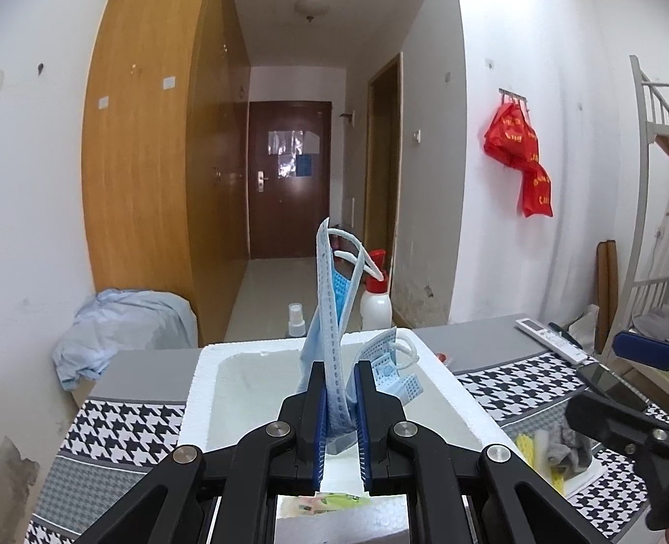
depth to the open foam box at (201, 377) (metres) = 0.19
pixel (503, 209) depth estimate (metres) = 1.37
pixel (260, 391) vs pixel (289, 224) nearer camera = pixel (260, 391)
